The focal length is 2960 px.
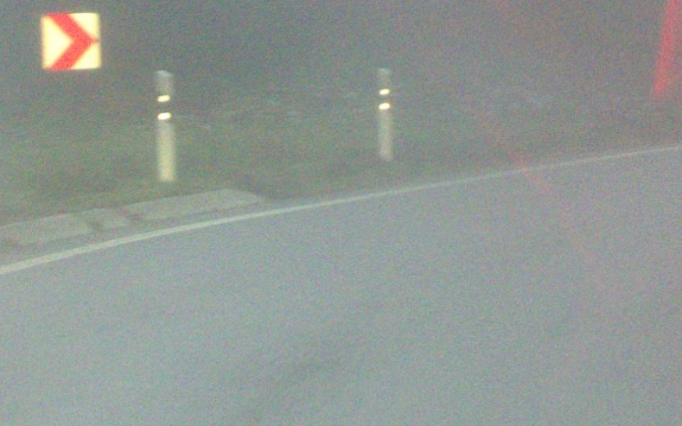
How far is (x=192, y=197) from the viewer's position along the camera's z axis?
26.2m

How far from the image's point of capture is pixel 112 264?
26120 mm

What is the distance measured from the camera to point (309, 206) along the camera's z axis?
26625 millimetres

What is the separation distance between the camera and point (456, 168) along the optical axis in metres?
32.6

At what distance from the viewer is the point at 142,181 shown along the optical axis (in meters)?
26.1

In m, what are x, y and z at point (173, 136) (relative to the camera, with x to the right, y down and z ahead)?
(-1.49, -0.67, 26.23)

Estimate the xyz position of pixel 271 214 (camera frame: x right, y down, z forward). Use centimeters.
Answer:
(-60, 2, 2555)

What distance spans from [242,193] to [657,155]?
13.0 ft

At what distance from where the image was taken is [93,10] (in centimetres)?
2602

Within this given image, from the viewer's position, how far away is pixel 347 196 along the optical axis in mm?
26626

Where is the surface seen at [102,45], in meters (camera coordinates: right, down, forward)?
(-2.11, -1.47, 26.09)

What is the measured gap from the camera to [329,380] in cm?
2614

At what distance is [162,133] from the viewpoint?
85.8 ft
